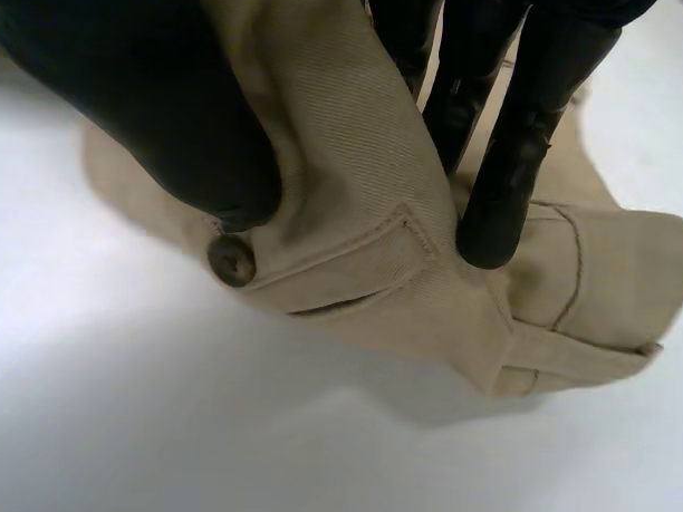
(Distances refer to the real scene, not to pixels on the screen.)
**Question:** If I drew a straight line from pixel (x=191, y=296) to pixel (x=607, y=84), how long would it be? Roughly is fine.
**Answer:** 14 inches

**Question:** If I drew a straight line from pixel (x=675, y=411) to pixel (x=85, y=125), how long would it be? Roughly is fine.
**Answer:** 11 inches

**Question:** If I drew a straight line from pixel (x=213, y=321) to pixel (x=215, y=403), how long would it be? Roughly is fine.
**Answer:** 1 inch

**Question:** Pick the nearer of pixel (x=675, y=411) and pixel (x=191, y=296).
**Answer:** pixel (x=191, y=296)

**Question:** What's the depth of pixel (x=404, y=361) in this frame? Roughly is fine.
**Answer:** 7 inches

**Question:** Tell me if pixel (x=607, y=84) is nearer to the camera than 7.8 inches.
**Answer:** no

**Question:** Depth to pixel (x=213, y=321), please. Roughly is fine.
**Answer:** 6 inches

